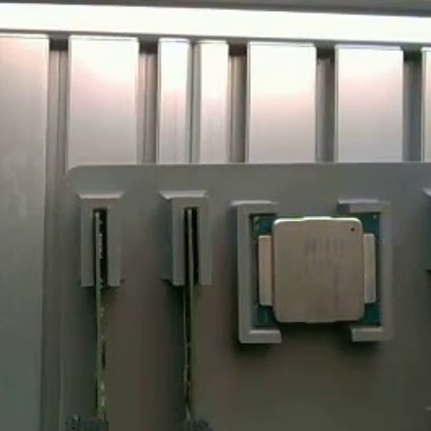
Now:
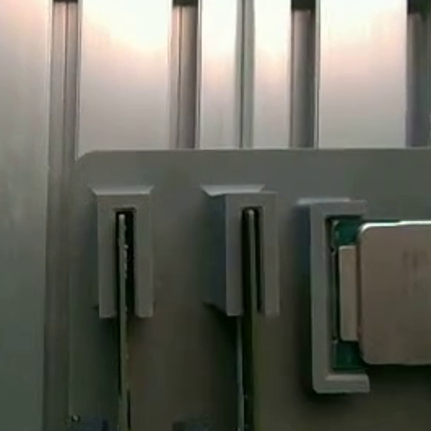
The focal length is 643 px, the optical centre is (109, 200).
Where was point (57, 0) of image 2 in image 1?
[52, 52]
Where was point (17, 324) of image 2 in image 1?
[22, 295]
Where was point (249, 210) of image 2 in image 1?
[189, 210]
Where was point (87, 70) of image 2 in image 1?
[74, 104]
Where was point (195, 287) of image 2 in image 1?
[154, 266]
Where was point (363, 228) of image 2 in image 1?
[276, 222]
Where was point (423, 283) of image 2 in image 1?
[319, 263]
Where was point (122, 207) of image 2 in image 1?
[98, 207]
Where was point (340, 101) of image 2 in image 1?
[266, 126]
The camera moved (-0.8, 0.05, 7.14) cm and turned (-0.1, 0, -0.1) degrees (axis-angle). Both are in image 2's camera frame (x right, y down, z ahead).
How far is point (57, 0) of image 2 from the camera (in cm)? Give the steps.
Match in image 1: (52, 52)
Lens distortion: small
With the camera's turn undone = (52, 52) rotated by (0.1, 0, 0.1) degrees = (52, 51)
Disparity in y = 51 - 0 = 51 px
Pixels from centre = 51 - 200 = -149 px
Depth = (focal length * move down - pixels from centre * move ahead) / disparity = (643 * 0.05 - (-149) * 7.14) / 51 = (32.15 - (-1063.86)) / 51 = 1096.01 / 51 = 21.5 cm
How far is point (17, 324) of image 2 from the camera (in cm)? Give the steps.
Match in image 1: (22, 295)
Lens distortion: small
With the camera's turn undone = (22, 295) rotated by (0.1, 0, 0.1) degrees = (22, 294)
Disparity in y = 294 - 324 = -30 px
Pixels from centre = 294 - 200 = 94 px
Depth = (focal length * move down - pixels from centre * move ahead) / disparity = (643 * 0.05 - 94 * 7.14) / (-30) = (32.15 - 671.16) / (-30) = -639.01 / (-30) = 21.3 cm
